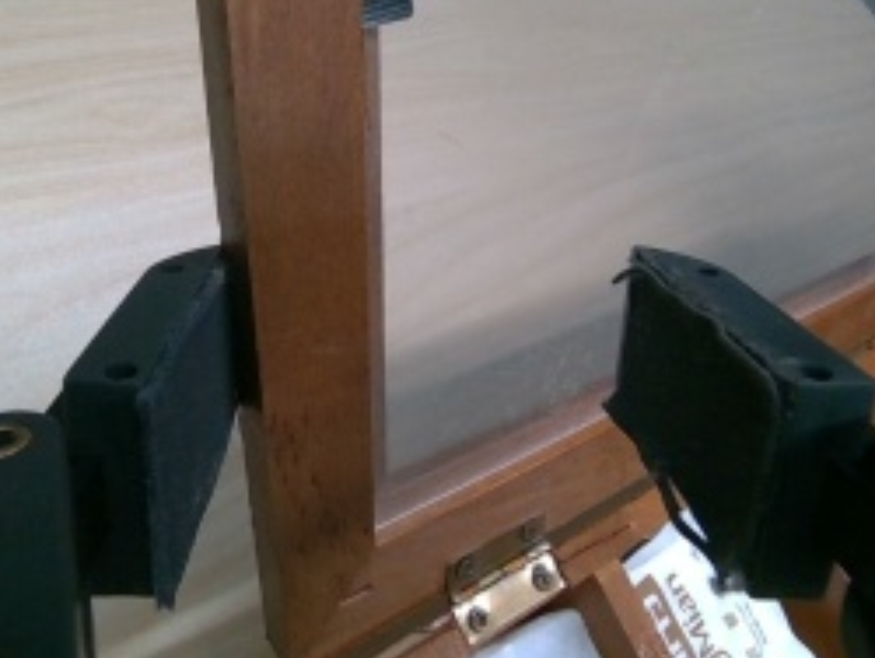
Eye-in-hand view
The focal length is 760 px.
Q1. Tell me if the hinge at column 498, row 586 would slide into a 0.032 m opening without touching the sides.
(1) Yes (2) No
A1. 1

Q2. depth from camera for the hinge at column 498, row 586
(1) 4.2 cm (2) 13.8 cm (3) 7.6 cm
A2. 2

